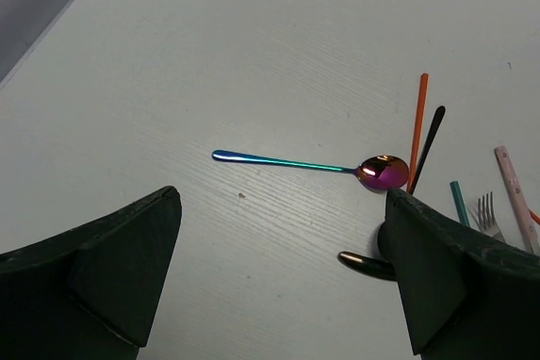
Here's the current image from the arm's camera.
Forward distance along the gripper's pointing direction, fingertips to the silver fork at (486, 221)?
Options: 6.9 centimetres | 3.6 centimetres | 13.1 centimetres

13.1 centimetres

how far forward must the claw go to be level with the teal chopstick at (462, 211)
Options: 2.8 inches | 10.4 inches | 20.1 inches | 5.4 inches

5.4 inches

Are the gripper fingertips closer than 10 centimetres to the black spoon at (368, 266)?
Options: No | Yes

No

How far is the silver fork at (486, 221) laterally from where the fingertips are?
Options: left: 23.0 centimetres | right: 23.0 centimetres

right: 23.0 centimetres

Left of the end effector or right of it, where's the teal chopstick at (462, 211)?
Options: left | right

right

